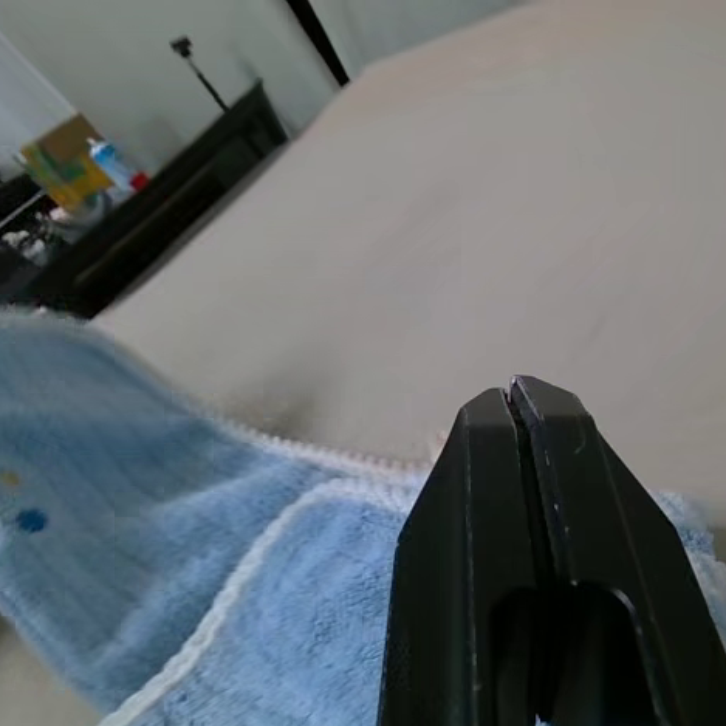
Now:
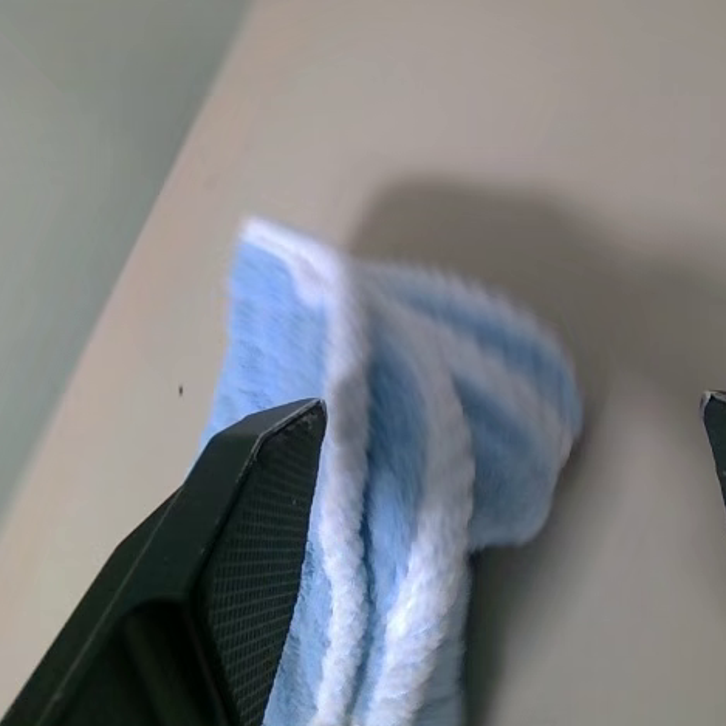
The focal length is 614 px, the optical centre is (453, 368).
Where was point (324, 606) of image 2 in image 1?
out of view
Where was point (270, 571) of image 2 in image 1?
on the gripper
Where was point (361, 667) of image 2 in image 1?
out of view
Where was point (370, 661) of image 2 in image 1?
out of view
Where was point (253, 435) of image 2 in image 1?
on the gripper
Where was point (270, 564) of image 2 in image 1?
on the gripper
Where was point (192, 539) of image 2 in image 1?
on the gripper
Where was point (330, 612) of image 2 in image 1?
out of view
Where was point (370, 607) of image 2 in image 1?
out of view
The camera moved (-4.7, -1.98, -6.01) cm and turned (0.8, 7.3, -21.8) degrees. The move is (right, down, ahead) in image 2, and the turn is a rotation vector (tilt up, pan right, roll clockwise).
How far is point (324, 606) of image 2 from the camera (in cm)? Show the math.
Match in image 1: out of view, so can't triangulate
Depth ~ 10.8 cm
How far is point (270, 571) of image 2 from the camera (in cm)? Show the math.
Match in image 1: it moves with the camera, so can't triangulate
Depth ~ 7.4 cm
